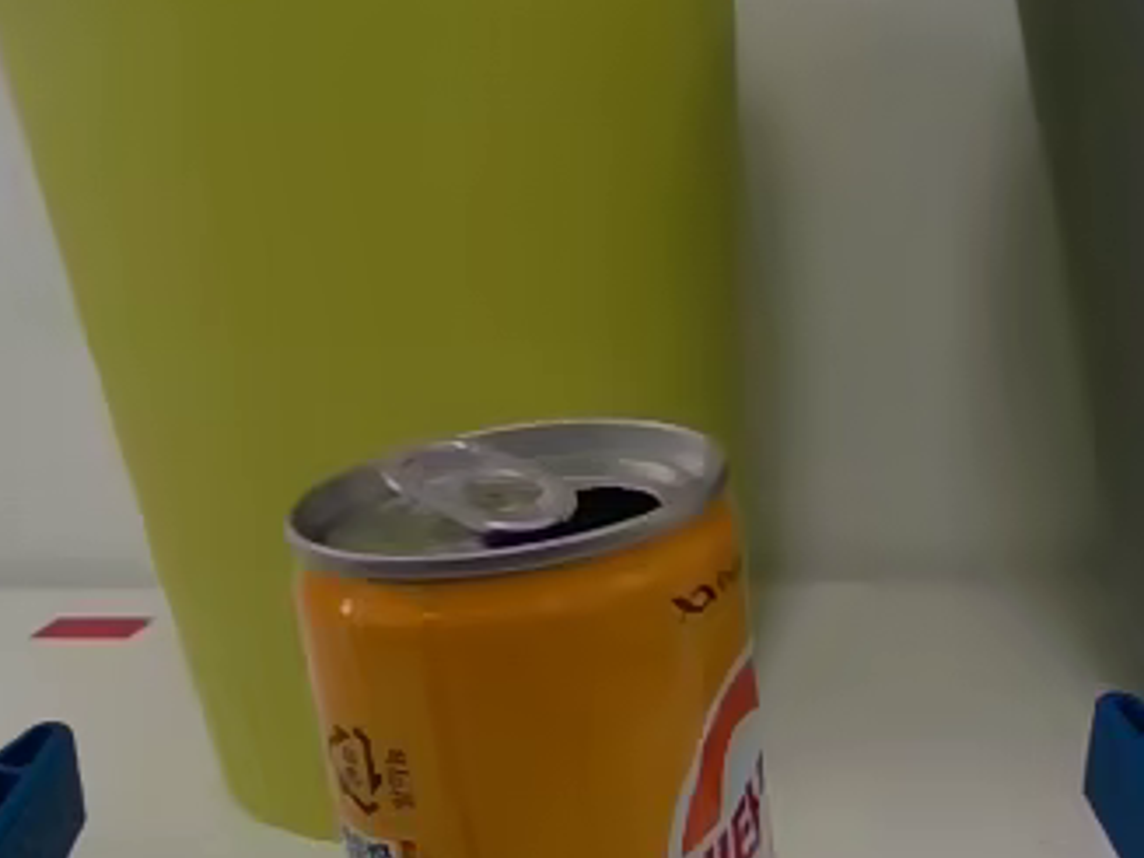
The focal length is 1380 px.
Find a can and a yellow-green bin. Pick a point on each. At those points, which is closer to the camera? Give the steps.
Can: at (540, 733), depth ~ 14.1 cm
Yellow-green bin: at (285, 180), depth ~ 28.7 cm
Depths: 14.1 < 28.7
Closer to the camera: can
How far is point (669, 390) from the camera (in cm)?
33.6
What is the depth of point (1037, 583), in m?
0.45
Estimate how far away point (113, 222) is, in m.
0.31
